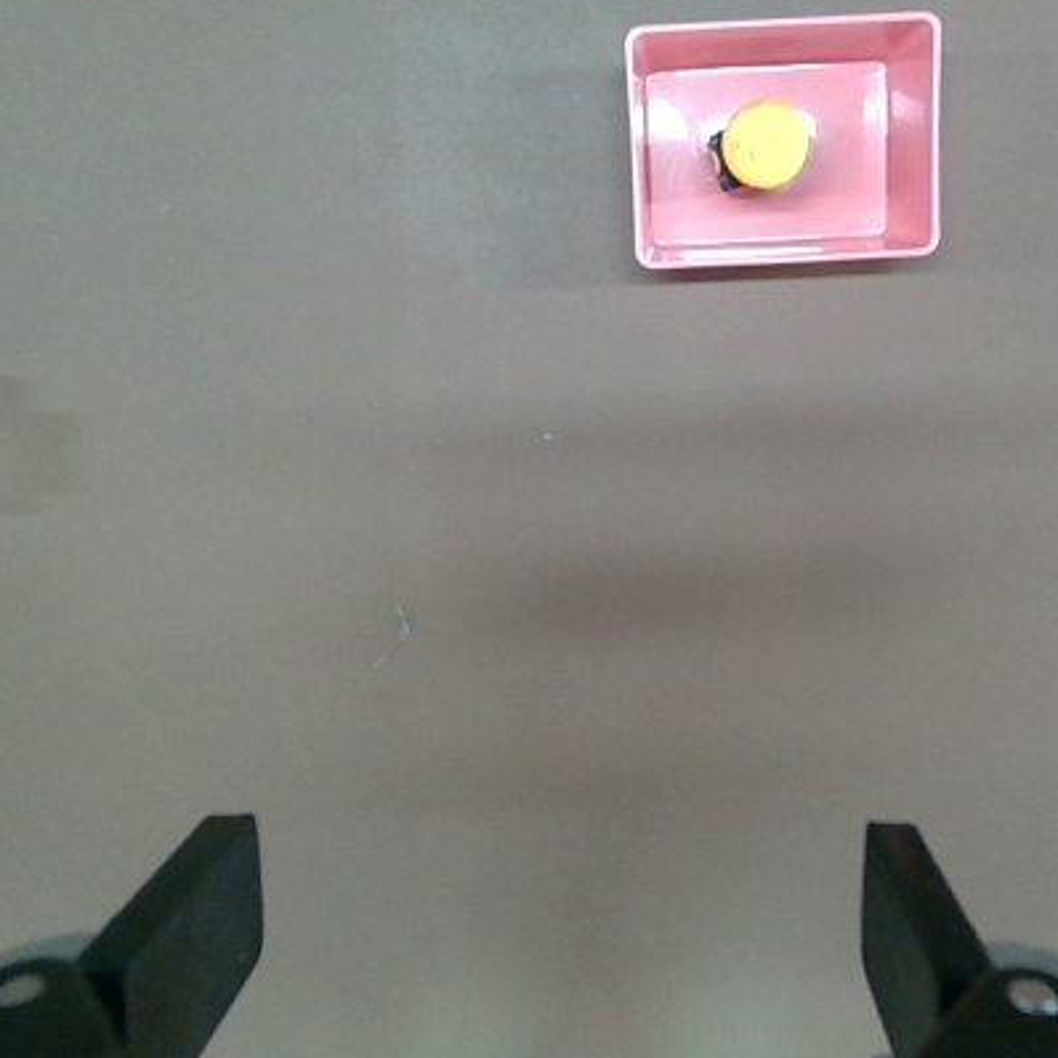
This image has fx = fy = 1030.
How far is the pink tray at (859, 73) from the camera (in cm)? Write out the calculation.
Physical size ≈ 14.9 cm
Opposite edges: (633, 148), (936, 133)
Size in the image = √((936 - 633)² + (148 - 133)²) = 303 px
Depth = focal length · physical size / size in the image = 1030 · 14.9 / 303 = 50.7 cm
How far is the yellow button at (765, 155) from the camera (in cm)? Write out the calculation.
Physical size ≈ 3.8 cm
Opposite edges: (765, 99), (765, 187)
Size in the image = 187 - 99 = 88 px
Depth = focal length · physical size / size in the image = 1030 · 3.8 / 88 = 44.5 cm
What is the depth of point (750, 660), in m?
0.606
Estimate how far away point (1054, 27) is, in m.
0.532
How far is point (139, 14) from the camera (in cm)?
52.8
